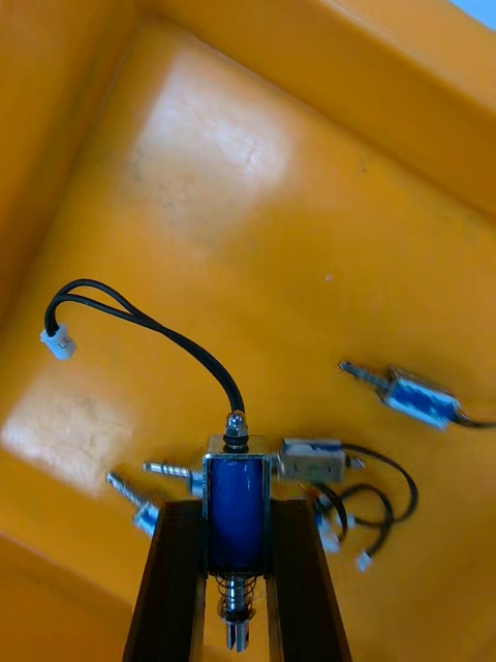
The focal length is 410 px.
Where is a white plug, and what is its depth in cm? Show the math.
Location: (61, 343)
Endpoints: (49, 347), (69, 337)
Size in the image = √((69 − 49)² + (347 − 337)²) = 22 px
Actual size ≈ 1.1 cm
Depth = focal length × actual size ÷ size in the image = 410 × 1.1 ÷ 22 = 20.5 cm
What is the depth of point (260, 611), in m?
0.22
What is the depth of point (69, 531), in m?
0.22
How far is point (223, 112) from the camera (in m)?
0.17
